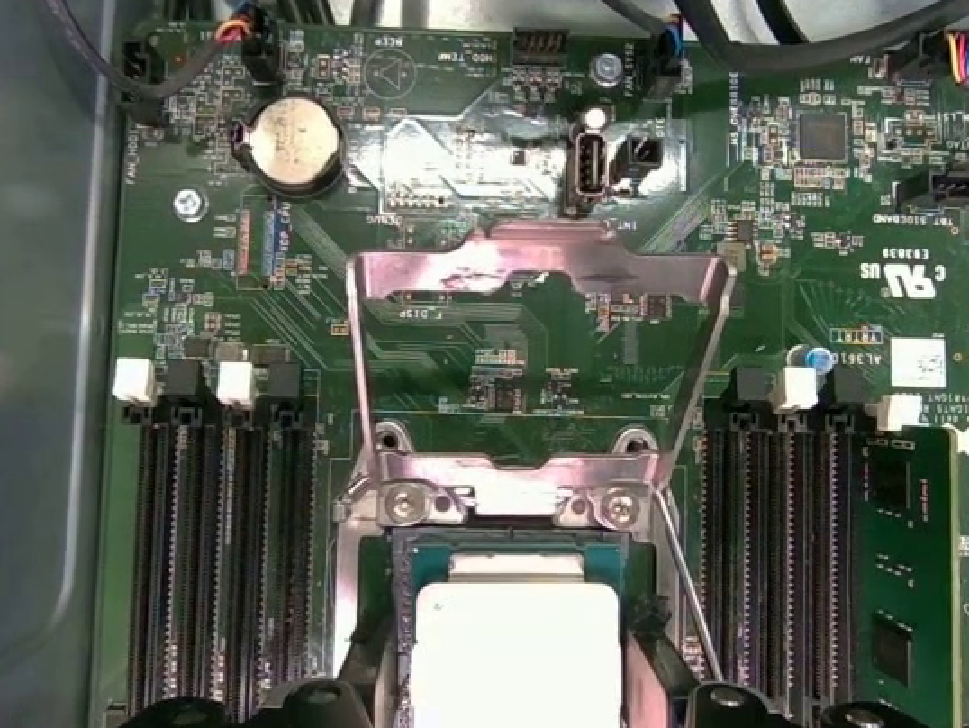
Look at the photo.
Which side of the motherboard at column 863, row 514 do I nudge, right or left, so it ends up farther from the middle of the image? left
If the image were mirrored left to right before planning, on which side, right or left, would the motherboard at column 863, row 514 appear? left
